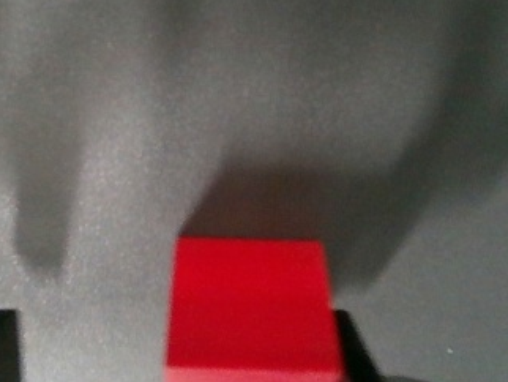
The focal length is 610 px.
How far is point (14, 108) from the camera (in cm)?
12.7
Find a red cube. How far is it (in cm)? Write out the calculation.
Pixel: (253, 368)
Endpoints: (168, 344), (338, 348)
Apparent size = √((338 − 168)² + (348 − 344)²) = 170 px
Actual size ≈ 3.4 cm
Distance from the camera = focal length × actual size / apparent size = 610 × 3.4 / 170 = 12.2 cm
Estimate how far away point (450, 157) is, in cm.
13.0
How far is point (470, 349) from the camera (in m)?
0.168
